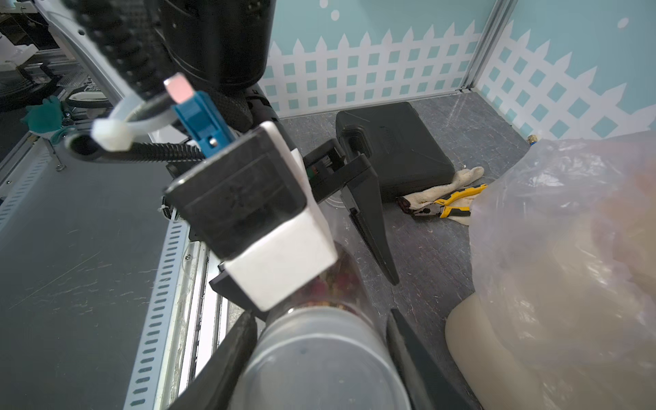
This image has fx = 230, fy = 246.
would 0.7 m of forward travel leave the gripper short of the pliers
True or false? False
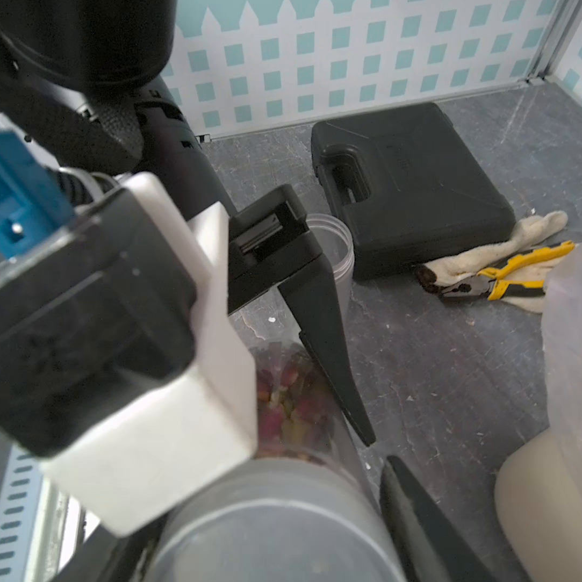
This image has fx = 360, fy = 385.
would 0.43 m of forward travel leave the gripper short of the pliers
True or false? False
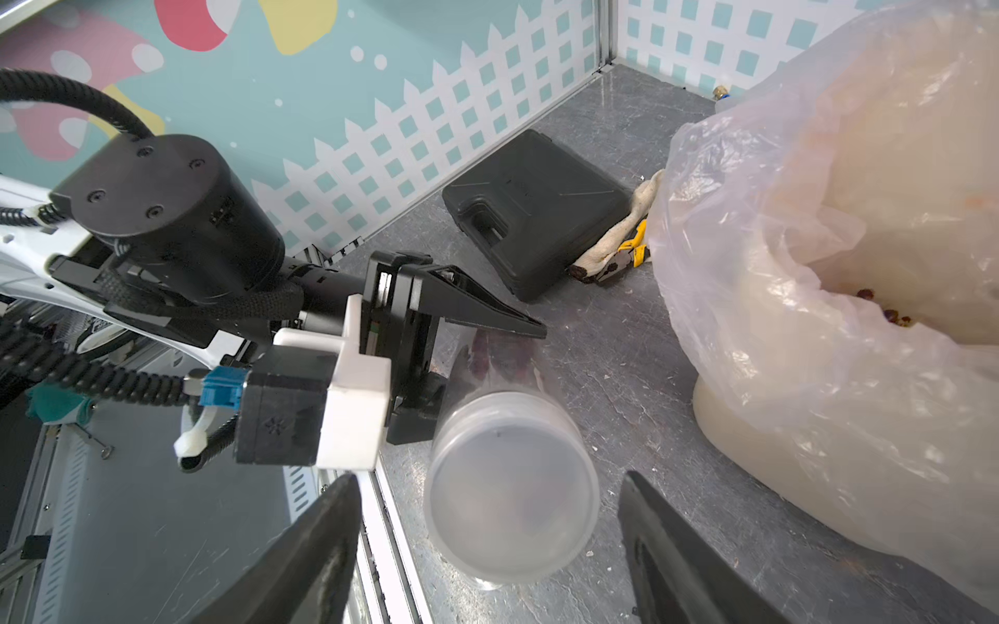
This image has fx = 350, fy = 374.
would 0.9 m of forward travel leave the gripper short of the black case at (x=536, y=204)
True or false? False
